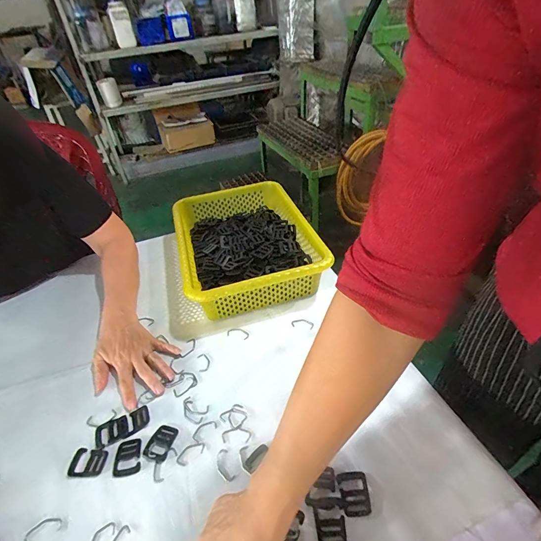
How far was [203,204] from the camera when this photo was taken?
2.616 feet

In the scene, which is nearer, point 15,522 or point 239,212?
point 15,522

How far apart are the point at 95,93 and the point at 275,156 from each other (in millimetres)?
1269

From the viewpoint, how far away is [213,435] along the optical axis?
437 mm

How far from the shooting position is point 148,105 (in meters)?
2.42

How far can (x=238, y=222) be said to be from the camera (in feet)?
2.55

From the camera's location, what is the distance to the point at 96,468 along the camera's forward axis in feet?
1.36

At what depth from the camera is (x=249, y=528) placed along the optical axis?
0.27 meters

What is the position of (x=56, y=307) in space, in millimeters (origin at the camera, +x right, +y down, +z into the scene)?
(-425, 74, 665)

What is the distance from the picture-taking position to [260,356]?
529 millimetres

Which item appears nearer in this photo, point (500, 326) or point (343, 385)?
point (343, 385)

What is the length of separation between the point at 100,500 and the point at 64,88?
2.18 m

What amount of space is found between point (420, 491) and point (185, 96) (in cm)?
281.2

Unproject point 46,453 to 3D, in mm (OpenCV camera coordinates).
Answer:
(-288, 237, 432)

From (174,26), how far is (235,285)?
90.65 inches

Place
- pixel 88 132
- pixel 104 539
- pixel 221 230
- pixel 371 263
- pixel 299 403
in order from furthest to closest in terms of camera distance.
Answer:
pixel 88 132 > pixel 221 230 > pixel 104 539 > pixel 299 403 > pixel 371 263

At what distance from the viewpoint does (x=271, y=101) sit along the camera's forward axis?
2.51 meters

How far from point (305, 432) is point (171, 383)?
0.980ft

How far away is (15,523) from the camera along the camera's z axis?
14.78 inches

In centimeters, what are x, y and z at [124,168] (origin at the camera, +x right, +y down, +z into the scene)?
(-115.1, -80.1, 263.9)

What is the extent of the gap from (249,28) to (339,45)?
655 millimetres

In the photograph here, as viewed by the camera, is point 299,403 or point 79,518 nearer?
point 299,403

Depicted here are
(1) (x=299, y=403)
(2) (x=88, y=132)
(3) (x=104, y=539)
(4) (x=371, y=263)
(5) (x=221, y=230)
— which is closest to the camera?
(4) (x=371, y=263)
